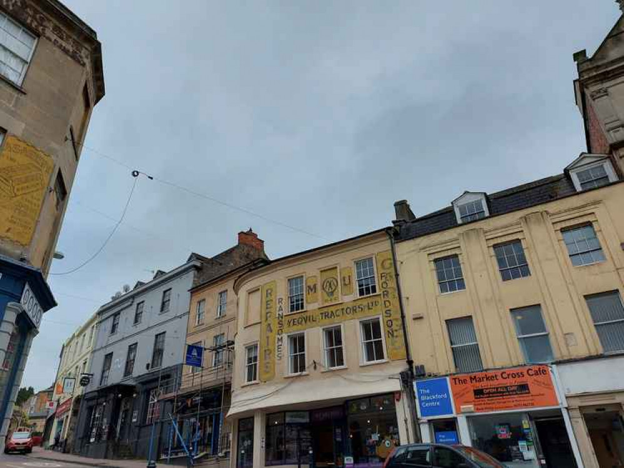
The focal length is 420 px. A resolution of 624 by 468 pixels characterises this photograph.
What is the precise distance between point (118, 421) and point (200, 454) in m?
10.8

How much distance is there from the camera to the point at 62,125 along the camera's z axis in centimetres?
1265

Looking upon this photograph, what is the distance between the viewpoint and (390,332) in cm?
1841

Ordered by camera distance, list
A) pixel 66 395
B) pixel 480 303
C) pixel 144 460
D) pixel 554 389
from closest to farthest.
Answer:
pixel 554 389 → pixel 480 303 → pixel 144 460 → pixel 66 395

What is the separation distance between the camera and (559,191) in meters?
17.5

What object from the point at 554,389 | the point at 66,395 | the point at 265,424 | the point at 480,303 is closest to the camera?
the point at 554,389

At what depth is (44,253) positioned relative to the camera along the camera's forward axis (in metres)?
12.8

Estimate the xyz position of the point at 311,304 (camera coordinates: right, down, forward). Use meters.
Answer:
(-0.03, 3.51, 21.09)

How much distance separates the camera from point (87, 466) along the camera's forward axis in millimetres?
21531

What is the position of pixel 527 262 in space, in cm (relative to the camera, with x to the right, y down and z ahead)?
(853, 112, 1672)

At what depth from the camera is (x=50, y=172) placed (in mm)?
11977

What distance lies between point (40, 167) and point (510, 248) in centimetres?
1682

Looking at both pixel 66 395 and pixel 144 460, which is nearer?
pixel 144 460

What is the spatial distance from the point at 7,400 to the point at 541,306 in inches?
674

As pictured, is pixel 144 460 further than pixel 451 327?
Yes

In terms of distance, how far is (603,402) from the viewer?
44.9ft

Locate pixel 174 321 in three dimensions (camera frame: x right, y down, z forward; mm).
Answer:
(-9601, 6088, 29516)

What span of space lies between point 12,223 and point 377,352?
14241 mm

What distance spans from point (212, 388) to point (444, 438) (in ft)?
43.1

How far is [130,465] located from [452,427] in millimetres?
17250

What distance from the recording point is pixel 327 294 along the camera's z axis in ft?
68.6

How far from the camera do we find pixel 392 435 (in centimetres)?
1692

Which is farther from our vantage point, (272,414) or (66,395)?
(66,395)
